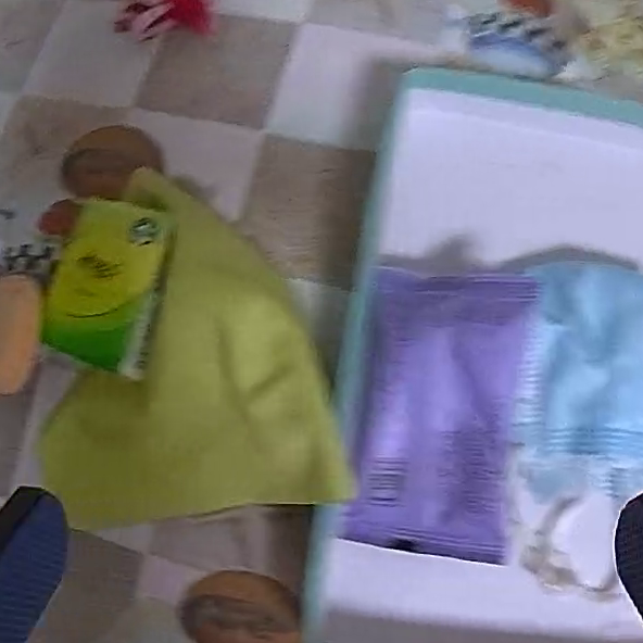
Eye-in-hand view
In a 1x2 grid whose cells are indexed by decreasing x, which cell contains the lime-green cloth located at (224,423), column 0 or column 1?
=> Column 1
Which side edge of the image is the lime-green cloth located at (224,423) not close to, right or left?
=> Right
